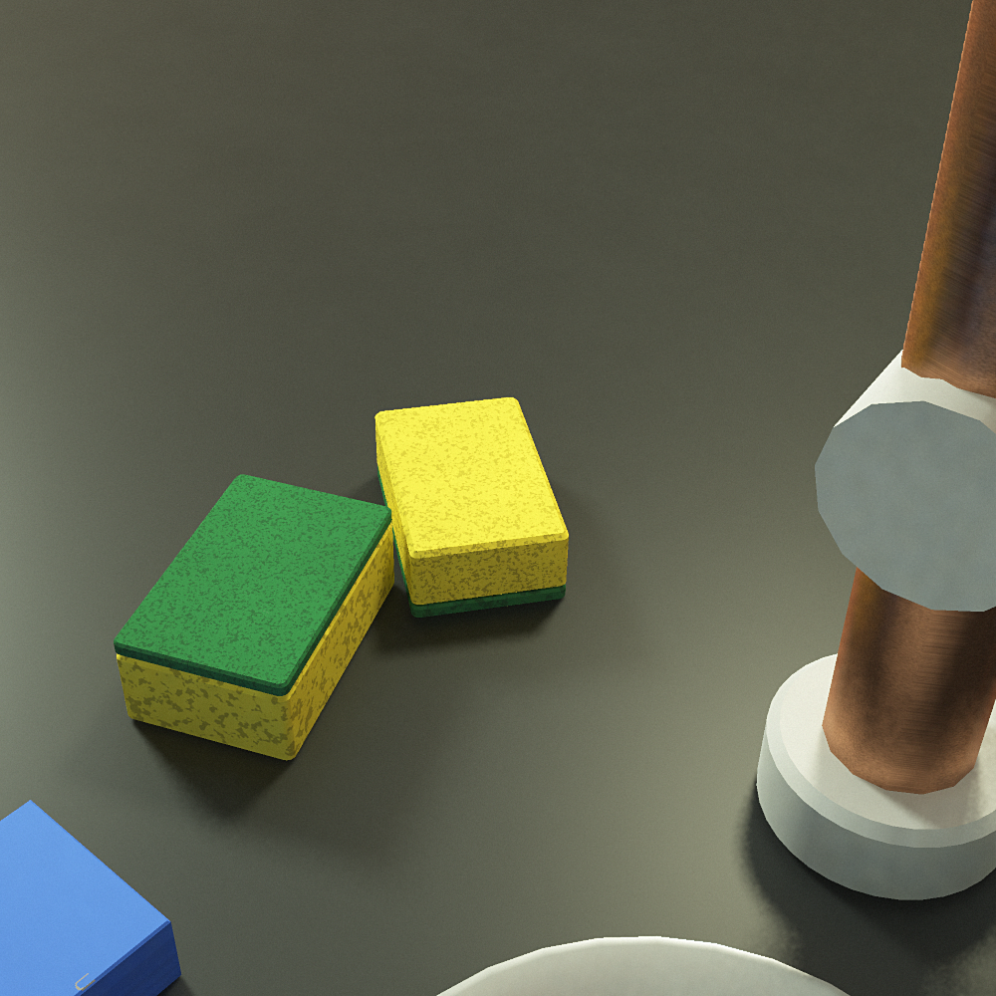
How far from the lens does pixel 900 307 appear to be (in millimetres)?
785

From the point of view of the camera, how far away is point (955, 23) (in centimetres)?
108.2

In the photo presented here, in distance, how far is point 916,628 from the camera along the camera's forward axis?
1.470 ft

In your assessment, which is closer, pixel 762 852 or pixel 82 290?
pixel 762 852

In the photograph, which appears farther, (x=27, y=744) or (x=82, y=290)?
(x=82, y=290)

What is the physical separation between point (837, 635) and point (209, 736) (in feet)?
0.80

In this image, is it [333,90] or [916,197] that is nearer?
[916,197]

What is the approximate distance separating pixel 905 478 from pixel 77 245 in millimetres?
549

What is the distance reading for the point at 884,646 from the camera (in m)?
0.46

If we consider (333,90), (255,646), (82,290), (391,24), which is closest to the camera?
(255,646)

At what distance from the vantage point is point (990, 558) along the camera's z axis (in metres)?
0.41

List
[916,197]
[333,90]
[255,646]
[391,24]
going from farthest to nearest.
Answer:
[391,24], [333,90], [916,197], [255,646]

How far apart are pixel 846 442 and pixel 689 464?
26.6cm

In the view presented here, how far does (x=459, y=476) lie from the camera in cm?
61.5

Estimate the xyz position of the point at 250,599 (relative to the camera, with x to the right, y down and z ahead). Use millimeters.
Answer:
(-89, 37, 549)

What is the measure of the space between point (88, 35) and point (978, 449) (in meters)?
0.82

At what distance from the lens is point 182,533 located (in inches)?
25.11

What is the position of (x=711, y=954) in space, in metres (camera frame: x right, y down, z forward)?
(0.065, 0.138, 0.460)

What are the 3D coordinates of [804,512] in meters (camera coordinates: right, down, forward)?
(0.132, 0.006, 0.655)

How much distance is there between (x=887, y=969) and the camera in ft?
1.57

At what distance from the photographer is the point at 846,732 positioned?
0.49 metres

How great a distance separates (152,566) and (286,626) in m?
0.11

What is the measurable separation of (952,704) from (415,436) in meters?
0.26
